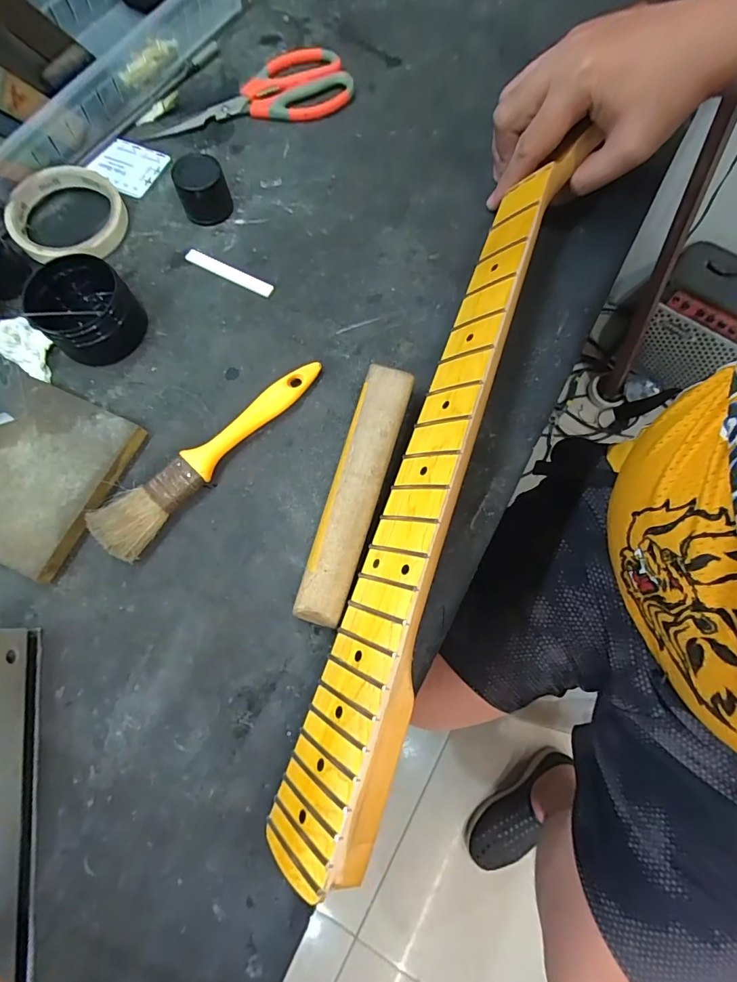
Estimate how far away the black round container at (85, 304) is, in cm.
32.7
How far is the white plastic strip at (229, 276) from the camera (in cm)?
36.0
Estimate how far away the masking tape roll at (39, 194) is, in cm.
37.2
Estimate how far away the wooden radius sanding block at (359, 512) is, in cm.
29.7
